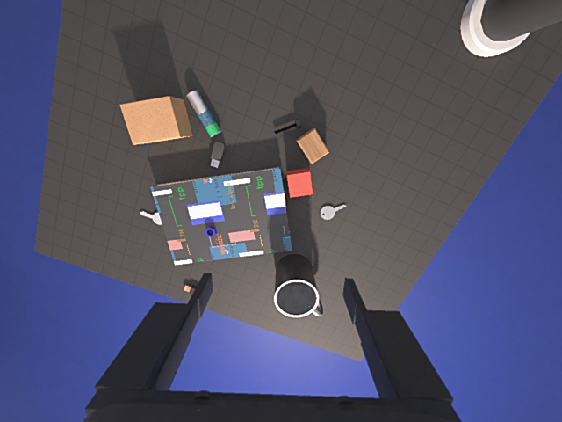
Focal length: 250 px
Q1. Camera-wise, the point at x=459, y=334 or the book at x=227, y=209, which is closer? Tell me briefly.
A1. The closer one is the book at x=227, y=209.

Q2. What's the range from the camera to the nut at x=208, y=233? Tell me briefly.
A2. Its depth is about 41.6 centimetres.

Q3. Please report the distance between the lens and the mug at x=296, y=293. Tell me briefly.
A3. Somewhere near 45.7 centimetres.

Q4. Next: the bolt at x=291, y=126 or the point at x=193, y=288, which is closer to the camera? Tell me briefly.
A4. The bolt at x=291, y=126 is in front.

